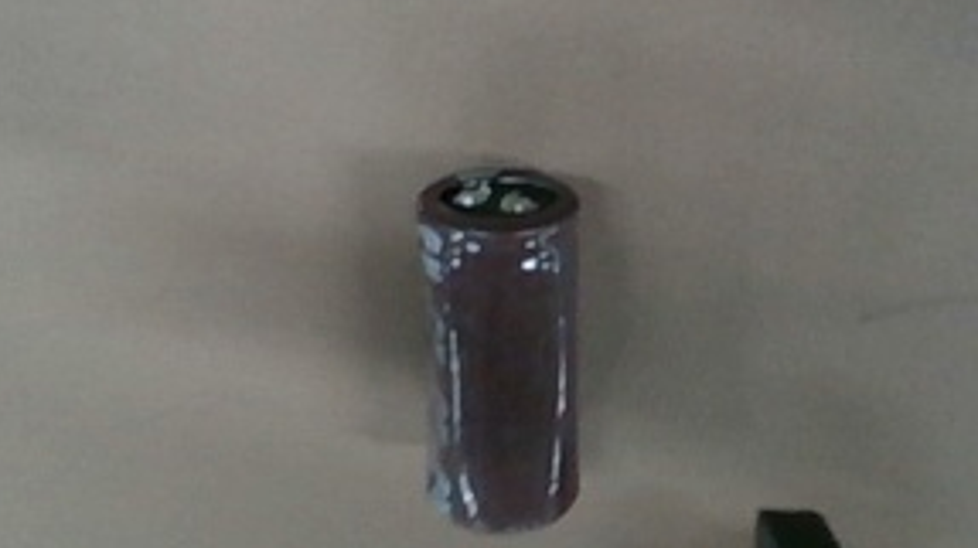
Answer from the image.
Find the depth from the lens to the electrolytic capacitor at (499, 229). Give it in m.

0.229

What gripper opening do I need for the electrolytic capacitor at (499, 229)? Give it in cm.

2.5

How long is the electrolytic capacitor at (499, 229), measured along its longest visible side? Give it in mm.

67

